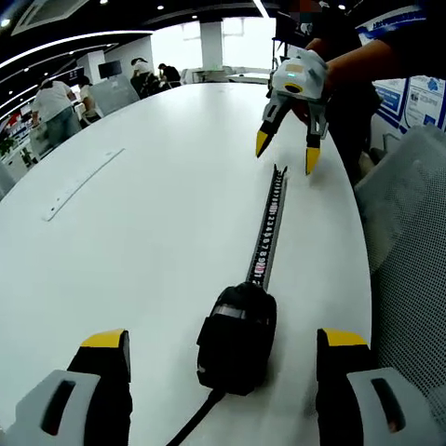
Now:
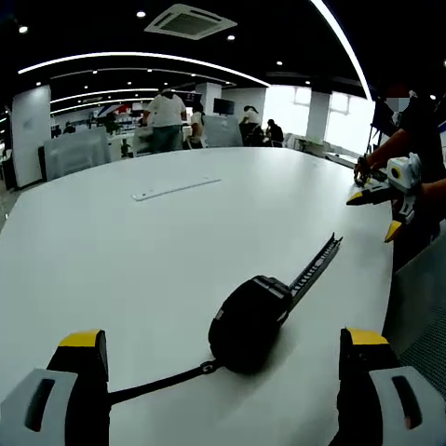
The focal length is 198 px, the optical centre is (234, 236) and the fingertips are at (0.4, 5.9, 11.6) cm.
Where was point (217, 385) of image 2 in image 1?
[232, 410]
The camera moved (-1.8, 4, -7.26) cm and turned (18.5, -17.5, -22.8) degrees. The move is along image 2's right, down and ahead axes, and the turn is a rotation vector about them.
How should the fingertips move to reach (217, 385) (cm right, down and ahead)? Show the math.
Same point in image 1: (232, 410)
Lens distortion: too large to triangulate
Depth by eye ≈ 15.0 cm
Right of the camera ≈ -1.6 cm
Down from the camera ≈ 14.3 cm
From the fingertips = (right, down, depth) - fingertips = (-1.6, 14.3, 15.0) - (0.4, 5.9, 11.6) = (-2.0, 8.4, 3.4) cm
Would closing now pinch that exact spot? no
